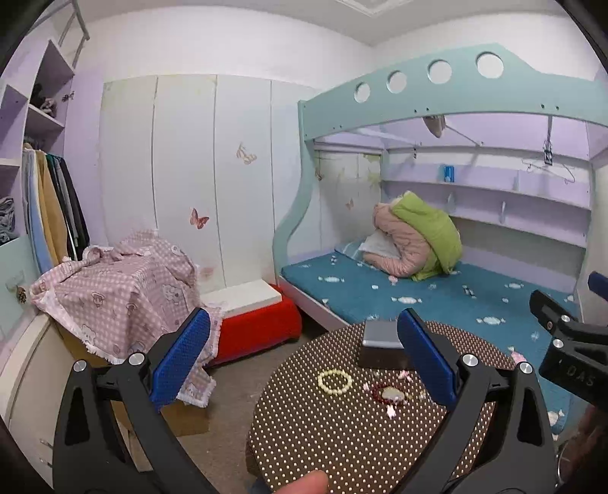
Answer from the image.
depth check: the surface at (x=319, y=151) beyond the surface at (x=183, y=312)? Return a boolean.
true
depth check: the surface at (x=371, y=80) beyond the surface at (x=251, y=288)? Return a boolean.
false
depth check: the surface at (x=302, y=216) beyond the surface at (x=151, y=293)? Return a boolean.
true
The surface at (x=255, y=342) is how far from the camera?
The distance between the lens and the surface at (x=255, y=342) is 1.32 meters.
